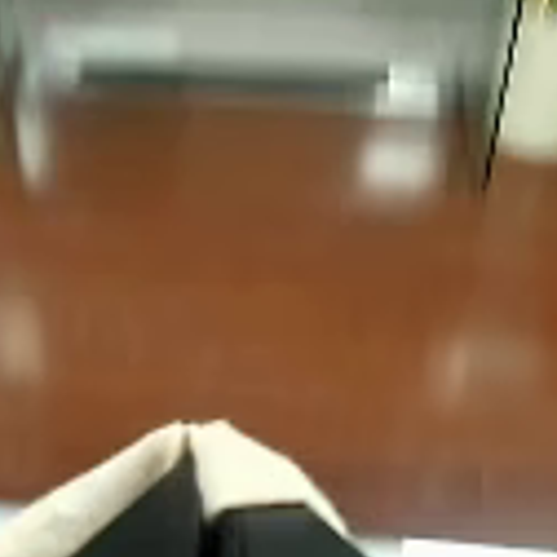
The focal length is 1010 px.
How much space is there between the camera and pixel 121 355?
91.8cm

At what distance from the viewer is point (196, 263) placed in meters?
1.020

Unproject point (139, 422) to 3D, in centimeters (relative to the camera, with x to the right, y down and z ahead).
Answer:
(-11.9, 12.3, 86.0)

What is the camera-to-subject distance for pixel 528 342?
951 millimetres

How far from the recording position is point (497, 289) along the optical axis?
1.006 metres

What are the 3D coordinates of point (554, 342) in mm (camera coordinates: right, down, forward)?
(253, 59, 953)

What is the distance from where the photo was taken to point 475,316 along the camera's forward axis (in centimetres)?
97.7

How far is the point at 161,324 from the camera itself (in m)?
0.951

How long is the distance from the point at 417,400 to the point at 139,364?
249mm

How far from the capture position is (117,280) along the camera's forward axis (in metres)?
0.995

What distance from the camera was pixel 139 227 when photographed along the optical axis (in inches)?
41.83

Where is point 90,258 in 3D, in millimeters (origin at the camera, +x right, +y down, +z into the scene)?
(-191, -20, 1021)

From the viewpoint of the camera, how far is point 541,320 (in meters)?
0.974
